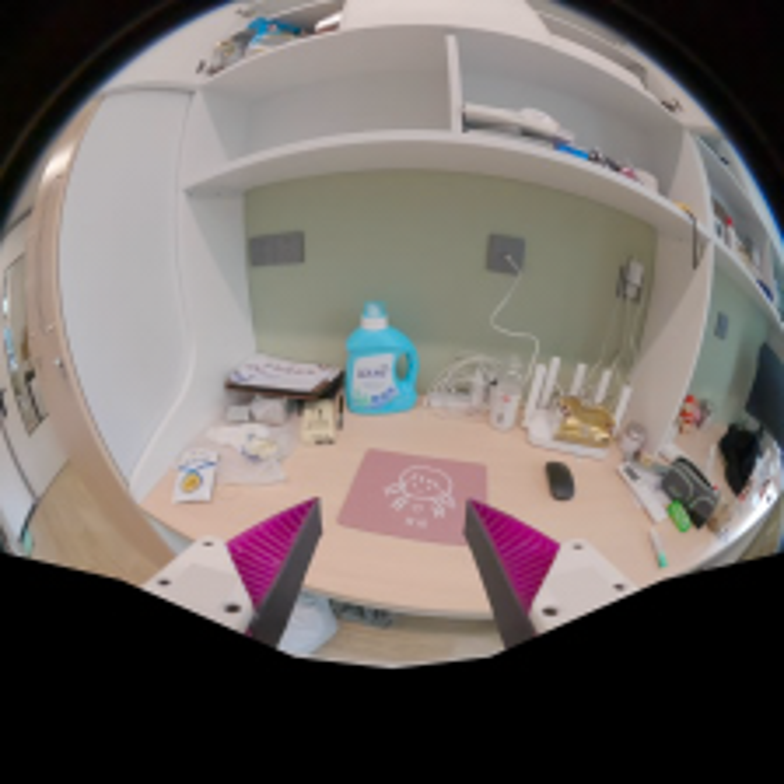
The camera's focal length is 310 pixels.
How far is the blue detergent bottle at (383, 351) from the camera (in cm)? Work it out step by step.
True size ≈ 25.9 cm
Opposite edges: (383, 306), (383, 411)
Apparent size = 411 - 306 = 105 px
Depth = focal length × true size / apparent size = 310 × 25.9 / 105 = 76.5 cm
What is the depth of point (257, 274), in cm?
77.9
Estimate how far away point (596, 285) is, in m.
0.632
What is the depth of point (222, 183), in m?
0.491
